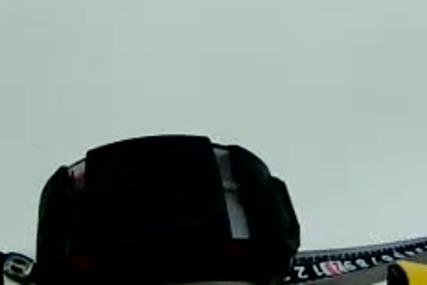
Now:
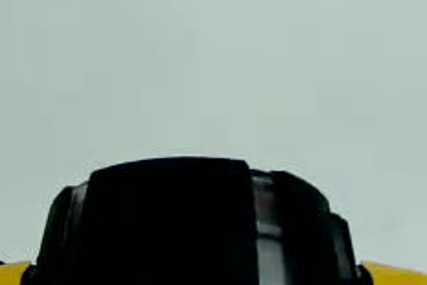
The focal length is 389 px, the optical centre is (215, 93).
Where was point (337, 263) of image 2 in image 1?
[281, 212]
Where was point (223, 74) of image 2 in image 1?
[165, 71]
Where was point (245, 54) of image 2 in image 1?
[183, 53]
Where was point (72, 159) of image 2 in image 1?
[39, 151]
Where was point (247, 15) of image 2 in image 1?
[182, 17]
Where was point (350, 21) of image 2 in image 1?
[275, 21]
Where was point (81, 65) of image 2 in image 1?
[37, 65]
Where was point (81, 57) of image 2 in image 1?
[37, 58]
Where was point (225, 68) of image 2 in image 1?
[166, 66]
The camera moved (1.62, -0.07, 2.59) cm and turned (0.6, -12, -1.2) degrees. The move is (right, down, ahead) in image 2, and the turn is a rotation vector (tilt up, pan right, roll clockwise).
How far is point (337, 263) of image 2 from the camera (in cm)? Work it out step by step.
In image 1: (281, 212)
Lens distortion: too large to triangulate
Depth ≈ 8.3 cm
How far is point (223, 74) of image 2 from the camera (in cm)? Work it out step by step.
In image 1: (165, 71)
Lens distortion: small
With the camera's turn undone = (165, 71) rotated by (-0.6, 12, 1.2) degrees = (247, 75)
Parallax in x = 247 - 223 = 24 px
Pixels from centre = 247 - 215 = 32 px
Depth = (focal length * move right - pixels from centre * move ahead) / parallax = (389 * 1.62 - 32 * 2.59) / 24 = (630.18 - 82.88) / 24 = 547.3 / 24 = 22.8 cm
